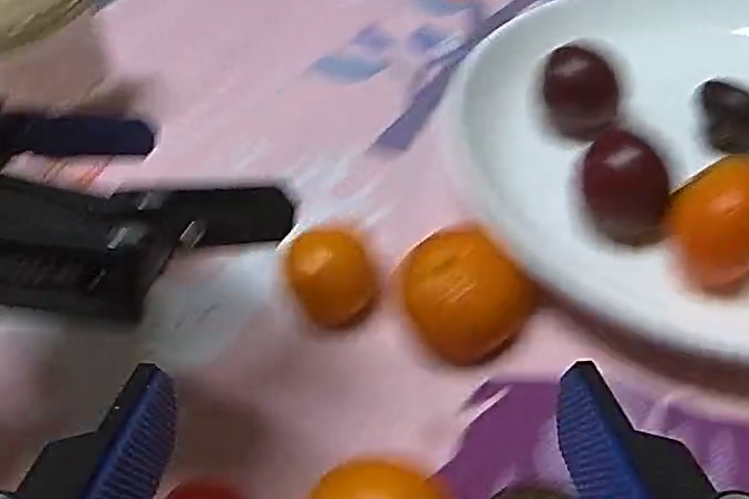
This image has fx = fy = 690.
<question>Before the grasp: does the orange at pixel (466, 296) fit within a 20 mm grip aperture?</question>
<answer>no</answer>
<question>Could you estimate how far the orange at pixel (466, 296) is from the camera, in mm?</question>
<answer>around 210 mm</answer>
